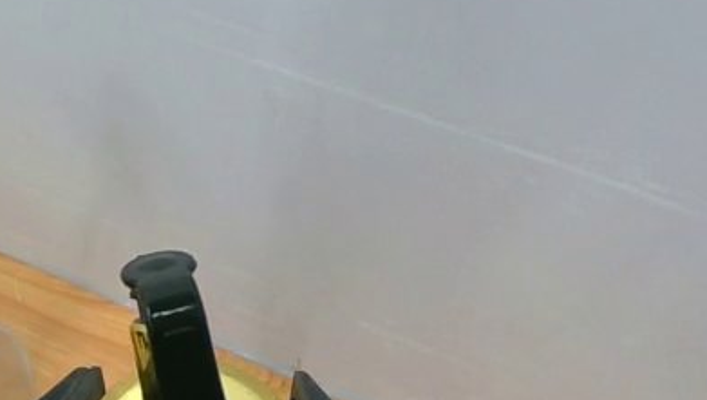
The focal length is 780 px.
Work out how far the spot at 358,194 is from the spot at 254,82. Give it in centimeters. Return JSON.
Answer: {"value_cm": 7.1}
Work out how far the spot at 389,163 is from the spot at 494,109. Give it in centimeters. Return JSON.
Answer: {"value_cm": 5.4}
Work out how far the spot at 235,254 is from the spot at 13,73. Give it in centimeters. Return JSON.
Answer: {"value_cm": 15.1}
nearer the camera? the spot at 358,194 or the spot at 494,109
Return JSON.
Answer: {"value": "spot at 494,109"}
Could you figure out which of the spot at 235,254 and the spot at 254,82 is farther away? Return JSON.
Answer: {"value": "spot at 235,254"}
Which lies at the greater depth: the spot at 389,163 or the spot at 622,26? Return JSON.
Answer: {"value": "spot at 389,163"}
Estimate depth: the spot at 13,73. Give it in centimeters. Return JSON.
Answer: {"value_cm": 38.5}
